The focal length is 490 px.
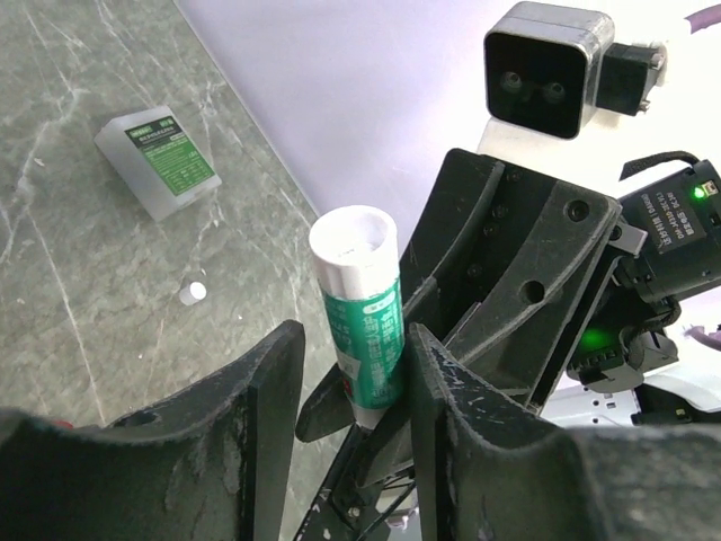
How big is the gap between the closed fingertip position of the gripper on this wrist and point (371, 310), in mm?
37

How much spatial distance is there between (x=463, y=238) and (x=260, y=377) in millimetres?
107

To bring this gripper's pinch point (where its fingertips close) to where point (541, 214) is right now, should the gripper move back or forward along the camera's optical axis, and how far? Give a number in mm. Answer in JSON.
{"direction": "forward", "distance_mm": 20}

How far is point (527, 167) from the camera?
0.191m

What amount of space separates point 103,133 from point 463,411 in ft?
1.748

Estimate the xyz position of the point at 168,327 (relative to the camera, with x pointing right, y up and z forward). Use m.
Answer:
(-0.195, -0.058, 0.499)

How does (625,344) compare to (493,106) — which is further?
(625,344)

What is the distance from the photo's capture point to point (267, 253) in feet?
2.160

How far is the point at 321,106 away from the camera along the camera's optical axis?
76.0cm

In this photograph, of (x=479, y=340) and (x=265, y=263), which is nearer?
(x=479, y=340)

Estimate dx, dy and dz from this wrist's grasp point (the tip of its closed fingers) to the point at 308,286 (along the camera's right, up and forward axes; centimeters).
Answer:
(-7.3, -0.5, 55.1)

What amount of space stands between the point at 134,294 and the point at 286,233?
10.44 inches

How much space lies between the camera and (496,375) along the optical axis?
0.611 feet

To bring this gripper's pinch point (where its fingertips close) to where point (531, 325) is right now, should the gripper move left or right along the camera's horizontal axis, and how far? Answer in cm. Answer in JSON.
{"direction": "right", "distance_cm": 6.6}

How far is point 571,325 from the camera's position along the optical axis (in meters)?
0.189

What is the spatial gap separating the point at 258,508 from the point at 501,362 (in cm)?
12.0

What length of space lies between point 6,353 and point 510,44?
16.28 inches

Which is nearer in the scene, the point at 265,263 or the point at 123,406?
the point at 123,406

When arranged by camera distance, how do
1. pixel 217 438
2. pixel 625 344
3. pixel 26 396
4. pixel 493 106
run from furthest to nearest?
pixel 26 396 → pixel 625 344 → pixel 493 106 → pixel 217 438

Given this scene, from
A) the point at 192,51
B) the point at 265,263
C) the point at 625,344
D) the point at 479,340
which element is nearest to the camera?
the point at 479,340

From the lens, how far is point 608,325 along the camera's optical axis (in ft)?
0.913

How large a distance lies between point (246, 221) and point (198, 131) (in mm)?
133

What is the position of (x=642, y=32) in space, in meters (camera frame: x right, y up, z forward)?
(0.097, 0.082, 0.163)

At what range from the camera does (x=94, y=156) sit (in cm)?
50.8

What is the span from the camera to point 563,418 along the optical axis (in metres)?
0.504

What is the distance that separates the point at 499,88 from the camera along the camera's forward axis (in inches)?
7.61

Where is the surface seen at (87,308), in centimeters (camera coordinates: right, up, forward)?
(-24.5, -3.4, 44.2)
